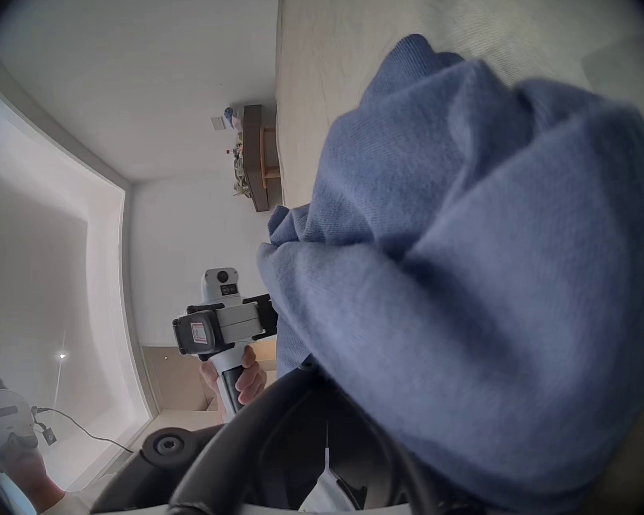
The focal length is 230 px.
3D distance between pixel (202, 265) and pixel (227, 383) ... 2.48 m.
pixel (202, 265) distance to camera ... 2.39 m.
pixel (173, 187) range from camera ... 2.34 m.
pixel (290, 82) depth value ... 0.45 m.
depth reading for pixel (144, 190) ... 2.25 m.
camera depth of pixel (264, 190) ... 1.87 m.
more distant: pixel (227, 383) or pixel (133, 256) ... Pixel (133, 256).
